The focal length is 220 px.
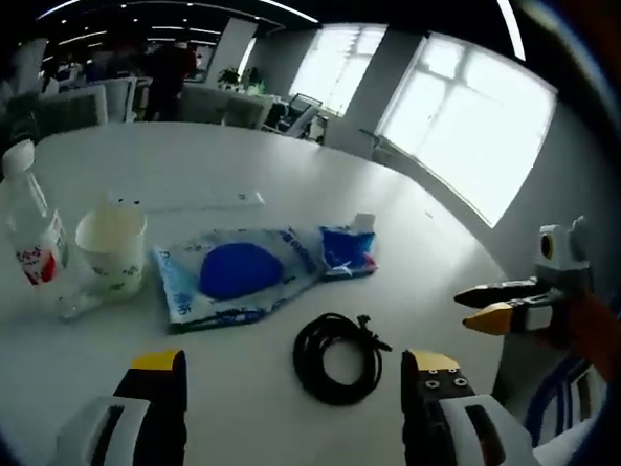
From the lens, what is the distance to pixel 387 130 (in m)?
2.471

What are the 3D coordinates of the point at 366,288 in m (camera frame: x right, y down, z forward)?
(0.087, 0.086, 0.333)

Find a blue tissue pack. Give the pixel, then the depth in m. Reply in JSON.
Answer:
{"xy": [349, 248], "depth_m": 0.365}

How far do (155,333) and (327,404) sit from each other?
0.195 m

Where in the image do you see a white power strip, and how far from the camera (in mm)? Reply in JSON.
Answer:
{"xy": [195, 201], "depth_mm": 347}

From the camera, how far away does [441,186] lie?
196.3 cm

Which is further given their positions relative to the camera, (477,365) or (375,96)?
(375,96)

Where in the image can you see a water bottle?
(31, 228)

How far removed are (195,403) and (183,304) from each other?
10.7 centimetres

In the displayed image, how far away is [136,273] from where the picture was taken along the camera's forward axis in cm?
18.0

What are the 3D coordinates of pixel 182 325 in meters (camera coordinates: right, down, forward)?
(-0.135, 0.095, 0.191)

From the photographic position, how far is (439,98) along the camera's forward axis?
71.48 inches

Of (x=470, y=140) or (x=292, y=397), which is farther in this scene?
(x=470, y=140)

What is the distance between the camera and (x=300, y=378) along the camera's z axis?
196 mm

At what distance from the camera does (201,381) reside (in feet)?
0.516

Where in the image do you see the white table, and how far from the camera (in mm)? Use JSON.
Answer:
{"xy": [252, 433], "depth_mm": 136}

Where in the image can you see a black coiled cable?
(338, 357)

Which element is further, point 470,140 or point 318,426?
point 470,140

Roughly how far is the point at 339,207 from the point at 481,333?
0.442 meters

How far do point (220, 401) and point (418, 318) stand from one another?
314 mm

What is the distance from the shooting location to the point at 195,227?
303mm

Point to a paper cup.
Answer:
(109, 246)

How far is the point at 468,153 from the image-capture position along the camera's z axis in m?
1.683
